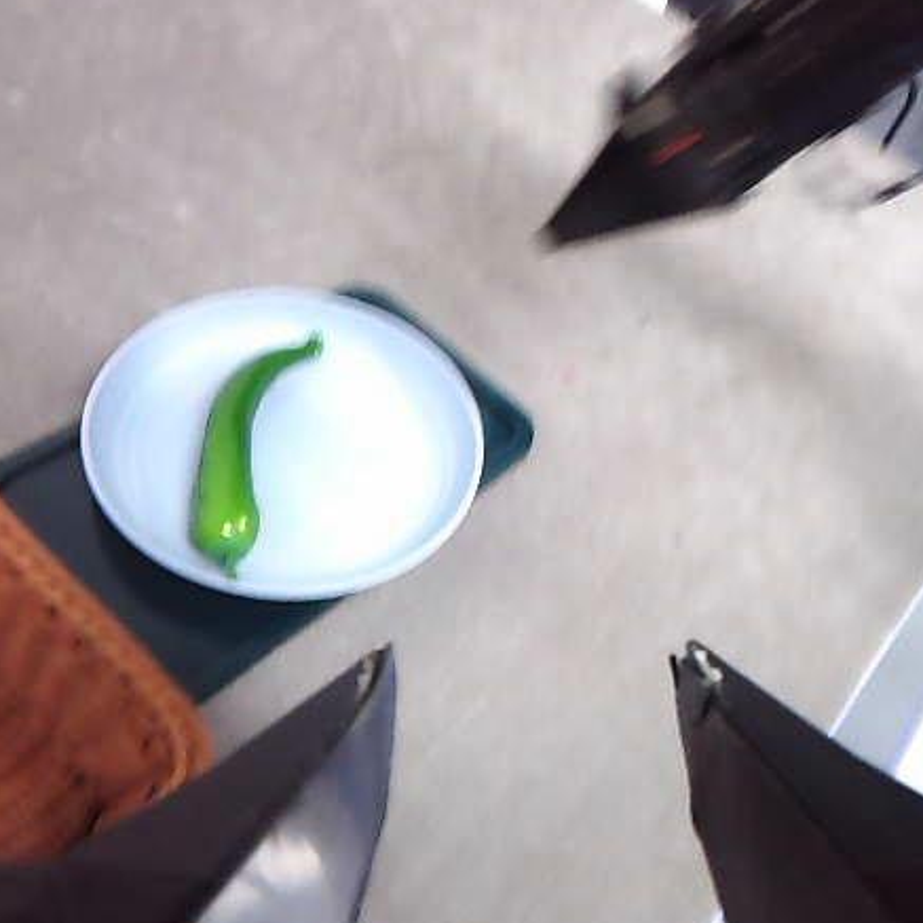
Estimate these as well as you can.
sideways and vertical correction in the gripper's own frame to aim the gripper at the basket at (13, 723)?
Left: 8.7 inches; down: 6.5 inches.

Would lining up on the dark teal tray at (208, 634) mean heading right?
No.

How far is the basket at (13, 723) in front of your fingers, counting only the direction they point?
9.1 inches.

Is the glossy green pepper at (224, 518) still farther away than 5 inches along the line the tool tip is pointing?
Yes.

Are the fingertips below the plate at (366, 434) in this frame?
Yes.

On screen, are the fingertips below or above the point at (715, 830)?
Above.

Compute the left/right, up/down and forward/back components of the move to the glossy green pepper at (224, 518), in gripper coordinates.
Left: 6.0 inches; down: 4.2 inches; forward: 12.4 inches.

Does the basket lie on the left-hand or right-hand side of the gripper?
Left.

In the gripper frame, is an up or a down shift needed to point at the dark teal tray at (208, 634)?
Down.

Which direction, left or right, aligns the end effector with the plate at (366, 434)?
Left.

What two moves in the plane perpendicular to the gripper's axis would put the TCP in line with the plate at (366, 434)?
Left: 3.9 inches; down: 3.8 inches.

